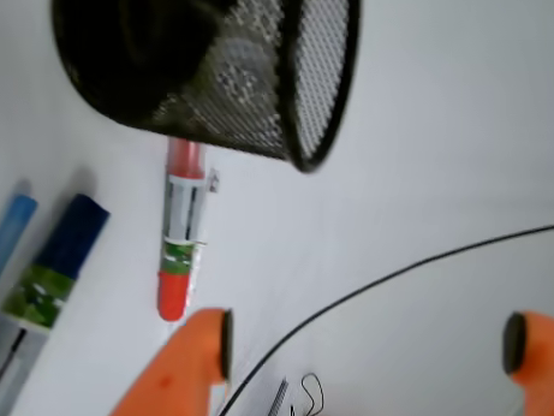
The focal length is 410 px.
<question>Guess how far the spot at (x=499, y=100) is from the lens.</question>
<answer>Approximately 51.8 cm.</answer>
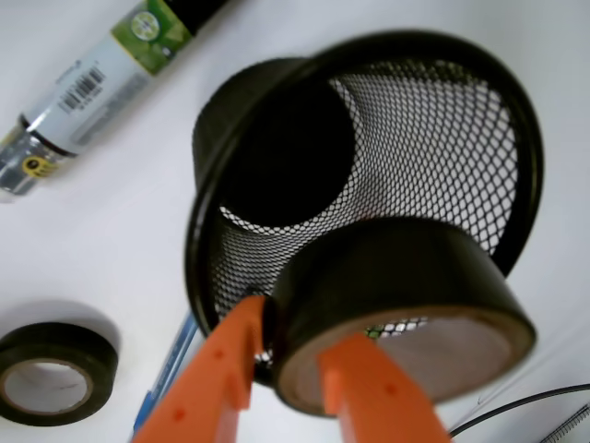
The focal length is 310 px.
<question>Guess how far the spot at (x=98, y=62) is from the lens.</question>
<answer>Approximately 10.6 cm.</answer>
